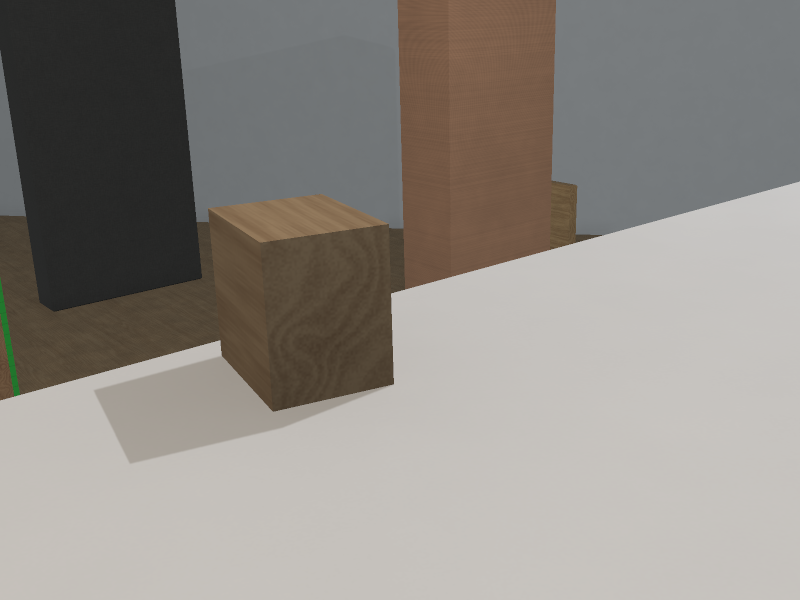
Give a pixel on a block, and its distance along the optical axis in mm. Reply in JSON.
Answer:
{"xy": [303, 298], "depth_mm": 193}

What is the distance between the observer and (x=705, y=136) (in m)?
3.28

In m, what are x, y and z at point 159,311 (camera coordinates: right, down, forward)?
(-0.715, 0.034, 2.758)

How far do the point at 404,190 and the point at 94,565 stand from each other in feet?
4.14

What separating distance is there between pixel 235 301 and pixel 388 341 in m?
0.04

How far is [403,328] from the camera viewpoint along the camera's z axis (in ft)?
0.80

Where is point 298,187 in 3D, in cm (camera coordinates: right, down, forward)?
(-40.5, -44.9, 370.2)

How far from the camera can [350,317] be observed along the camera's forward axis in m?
0.20

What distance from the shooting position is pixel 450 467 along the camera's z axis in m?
0.17

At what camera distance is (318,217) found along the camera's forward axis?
20.5 cm

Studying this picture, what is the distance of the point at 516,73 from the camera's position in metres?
1.34

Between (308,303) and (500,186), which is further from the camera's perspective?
(500,186)

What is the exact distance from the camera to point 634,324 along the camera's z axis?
0.795 feet

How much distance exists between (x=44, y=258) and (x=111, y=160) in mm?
351

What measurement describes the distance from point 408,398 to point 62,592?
85 mm

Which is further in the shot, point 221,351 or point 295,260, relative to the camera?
point 221,351

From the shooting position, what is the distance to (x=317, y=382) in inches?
7.87

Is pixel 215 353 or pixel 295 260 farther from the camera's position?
pixel 215 353
